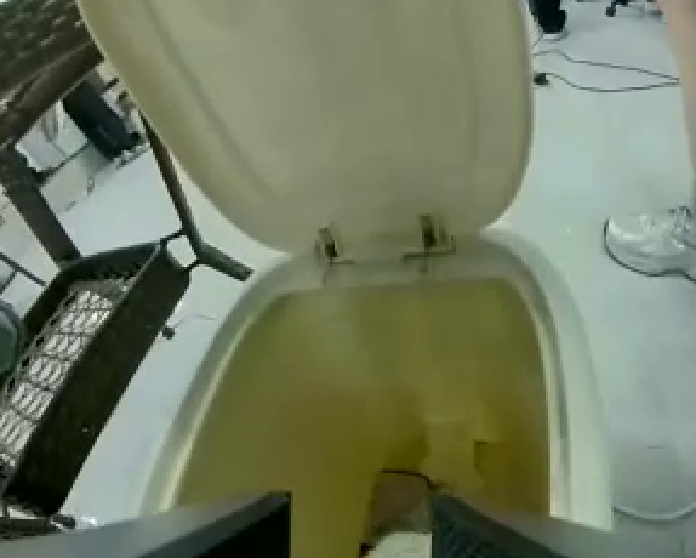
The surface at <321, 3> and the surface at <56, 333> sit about 644 millimetres from each other.
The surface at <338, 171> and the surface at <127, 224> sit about 2051 millimetres from each other.
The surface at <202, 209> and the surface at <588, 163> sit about 1421 millimetres from each other.
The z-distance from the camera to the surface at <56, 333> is 522 millimetres.
